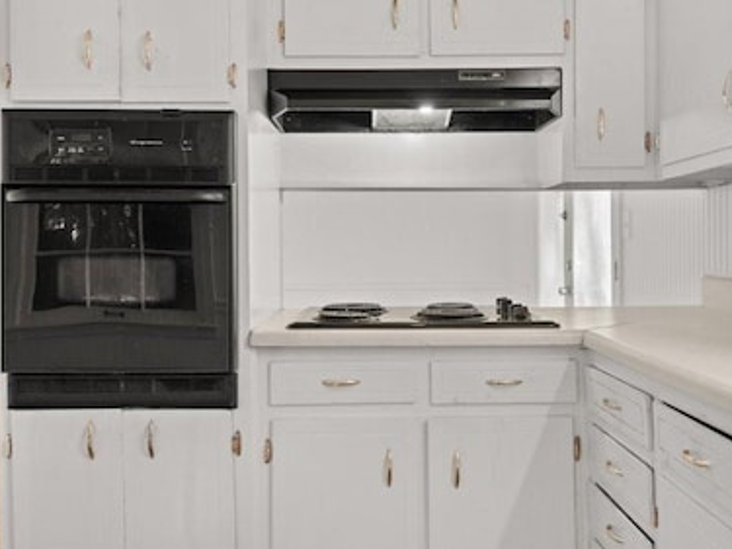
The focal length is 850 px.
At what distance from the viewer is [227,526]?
7.60 ft

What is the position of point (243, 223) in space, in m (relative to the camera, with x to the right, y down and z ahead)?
(-0.34, -0.14, 2.31)

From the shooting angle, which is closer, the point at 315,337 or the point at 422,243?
the point at 315,337

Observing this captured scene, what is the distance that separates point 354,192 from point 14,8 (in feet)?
4.19

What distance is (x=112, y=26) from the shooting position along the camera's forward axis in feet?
7.48

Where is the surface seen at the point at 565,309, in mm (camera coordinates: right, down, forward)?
(698, 122, 2970)

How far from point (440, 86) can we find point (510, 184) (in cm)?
57

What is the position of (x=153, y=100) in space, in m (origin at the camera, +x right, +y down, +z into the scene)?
(-0.58, -0.47, 2.28)

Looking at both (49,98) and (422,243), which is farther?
(422,243)

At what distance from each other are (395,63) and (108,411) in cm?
133

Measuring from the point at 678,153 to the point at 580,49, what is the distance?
0.45 m

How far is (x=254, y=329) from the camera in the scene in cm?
238

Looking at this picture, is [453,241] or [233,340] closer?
[233,340]

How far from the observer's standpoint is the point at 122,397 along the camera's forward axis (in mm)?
2296

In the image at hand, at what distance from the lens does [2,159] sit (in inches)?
88.7

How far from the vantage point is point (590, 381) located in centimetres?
229

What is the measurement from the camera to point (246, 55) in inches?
90.1

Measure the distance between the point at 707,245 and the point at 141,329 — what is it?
1.90m

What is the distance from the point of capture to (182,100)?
229cm

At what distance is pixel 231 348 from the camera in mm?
2289

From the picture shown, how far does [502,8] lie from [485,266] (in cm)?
94
